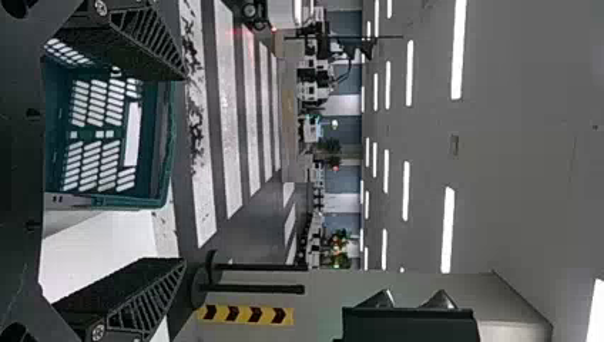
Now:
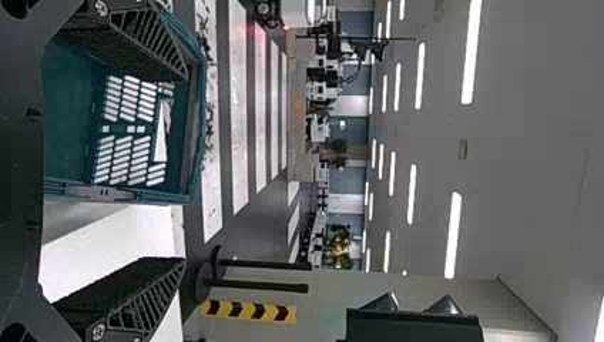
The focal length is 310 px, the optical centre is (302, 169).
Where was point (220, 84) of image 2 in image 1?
[208, 88]
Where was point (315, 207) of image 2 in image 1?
[311, 207]
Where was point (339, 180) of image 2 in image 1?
[334, 180]
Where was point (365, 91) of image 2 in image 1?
[356, 90]
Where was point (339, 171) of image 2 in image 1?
[334, 171]
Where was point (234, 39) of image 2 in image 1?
[221, 42]
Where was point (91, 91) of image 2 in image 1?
[57, 97]
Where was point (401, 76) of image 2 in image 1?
[391, 74]
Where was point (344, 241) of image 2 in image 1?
[341, 241]
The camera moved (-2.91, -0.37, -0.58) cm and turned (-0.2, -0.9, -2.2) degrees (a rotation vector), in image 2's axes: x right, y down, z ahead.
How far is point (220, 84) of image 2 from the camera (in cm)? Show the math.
In image 1: (208, 88)
Lens distortion: small
With the camera's turn undone = (208, 88) rotated by (0.2, 0.9, 2.2) degrees = (216, 84)
Parallax in x = 216 - 220 = -4 px, too small to triangulate
Estimated depth ≈ 282.0 cm
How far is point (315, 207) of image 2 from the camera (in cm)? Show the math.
In image 1: (311, 207)
Lens distortion: small
With the camera's turn undone = (311, 207) rotated by (0.2, 0.9, 2.2) degrees = (314, 206)
Parallax in x = 314 - 315 = -1 px, too small to triangulate
Estimated depth ≈ 1332.7 cm
